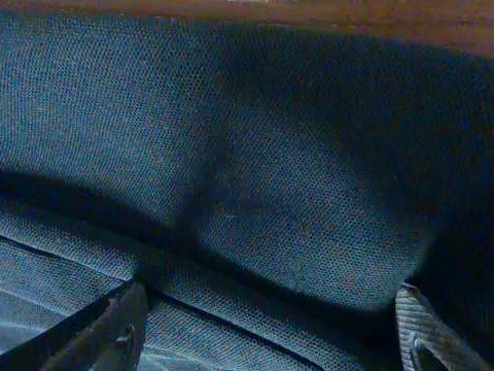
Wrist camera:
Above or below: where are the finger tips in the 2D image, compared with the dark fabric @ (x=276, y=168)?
Below.

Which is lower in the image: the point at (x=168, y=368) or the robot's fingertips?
The point at (x=168, y=368).

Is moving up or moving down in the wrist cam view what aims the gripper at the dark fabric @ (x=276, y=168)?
Up.

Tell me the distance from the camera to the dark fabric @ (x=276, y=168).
About 8.4 cm.

